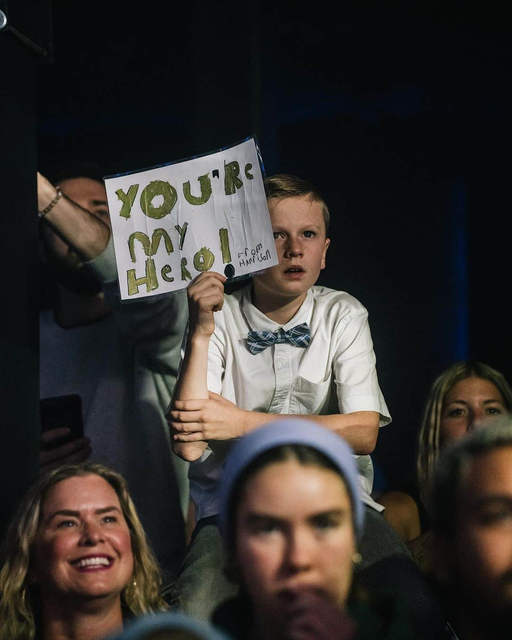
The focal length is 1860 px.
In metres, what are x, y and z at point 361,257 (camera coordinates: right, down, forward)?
(0.46, -0.27, 8.03)

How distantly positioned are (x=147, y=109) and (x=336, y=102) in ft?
2.80

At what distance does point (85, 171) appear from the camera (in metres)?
8.51

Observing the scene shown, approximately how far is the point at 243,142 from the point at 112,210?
1.50 ft

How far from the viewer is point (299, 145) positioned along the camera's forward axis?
8086mm

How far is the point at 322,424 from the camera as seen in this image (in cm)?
529

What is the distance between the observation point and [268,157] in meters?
7.91

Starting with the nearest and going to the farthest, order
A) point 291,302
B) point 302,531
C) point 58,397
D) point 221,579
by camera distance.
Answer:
point 302,531 → point 221,579 → point 291,302 → point 58,397

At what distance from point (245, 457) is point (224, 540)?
164 millimetres

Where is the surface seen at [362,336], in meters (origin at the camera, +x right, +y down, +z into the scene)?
(0.33, 0.05, 5.82)

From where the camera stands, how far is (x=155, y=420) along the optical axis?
7.99m

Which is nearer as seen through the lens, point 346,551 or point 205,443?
point 346,551

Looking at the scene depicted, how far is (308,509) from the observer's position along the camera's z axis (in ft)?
10.4

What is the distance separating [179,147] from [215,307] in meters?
2.94

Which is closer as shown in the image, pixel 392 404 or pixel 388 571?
pixel 388 571

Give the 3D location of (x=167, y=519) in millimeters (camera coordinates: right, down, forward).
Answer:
(-369, 834, 7801)

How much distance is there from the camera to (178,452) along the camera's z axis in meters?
5.23

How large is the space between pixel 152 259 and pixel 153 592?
3.40 feet

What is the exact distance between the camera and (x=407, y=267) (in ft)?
26.3

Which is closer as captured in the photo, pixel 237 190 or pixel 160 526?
pixel 237 190

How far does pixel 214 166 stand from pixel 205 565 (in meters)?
1.29

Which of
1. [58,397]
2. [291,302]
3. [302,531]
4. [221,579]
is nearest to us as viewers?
[302,531]

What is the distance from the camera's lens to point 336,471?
3.29 metres
